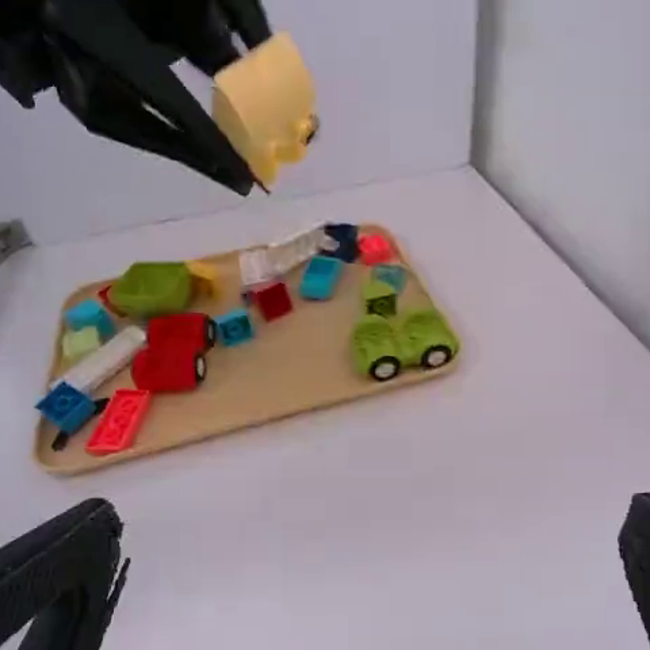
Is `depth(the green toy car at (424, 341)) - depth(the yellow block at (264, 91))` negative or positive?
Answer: positive
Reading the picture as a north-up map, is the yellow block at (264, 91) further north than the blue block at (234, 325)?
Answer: yes
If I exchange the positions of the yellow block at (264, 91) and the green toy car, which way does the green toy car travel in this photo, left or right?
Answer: left
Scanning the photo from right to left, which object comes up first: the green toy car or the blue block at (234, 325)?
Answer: the green toy car
